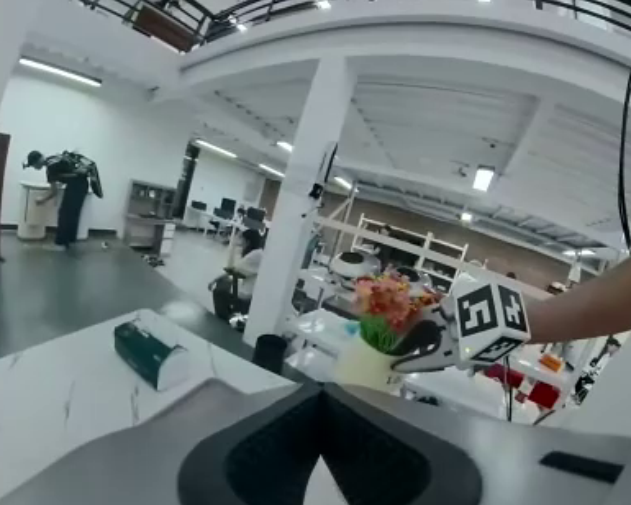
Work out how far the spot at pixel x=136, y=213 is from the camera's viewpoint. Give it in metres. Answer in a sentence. It's roughly 3.76 metres from the lens.
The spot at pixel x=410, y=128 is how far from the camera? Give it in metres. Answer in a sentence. It's roughly 2.81 metres from the lens.
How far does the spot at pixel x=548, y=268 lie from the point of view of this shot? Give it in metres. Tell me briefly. 3.83 metres from the camera.
